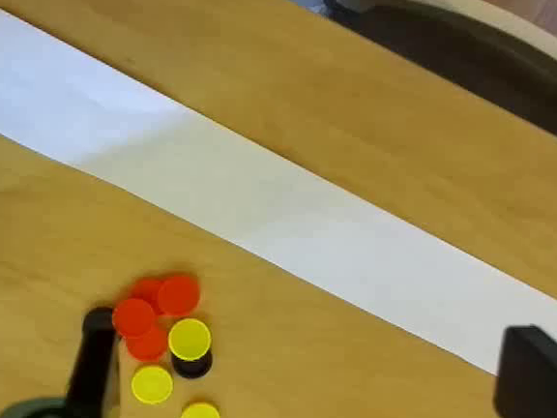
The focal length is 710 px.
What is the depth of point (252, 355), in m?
0.554
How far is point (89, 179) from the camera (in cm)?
49.9
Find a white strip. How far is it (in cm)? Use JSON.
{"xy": [43, 93], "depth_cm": 47.7}
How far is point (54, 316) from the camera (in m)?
0.531
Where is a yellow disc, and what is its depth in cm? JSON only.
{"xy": [150, 380], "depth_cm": 54.9}
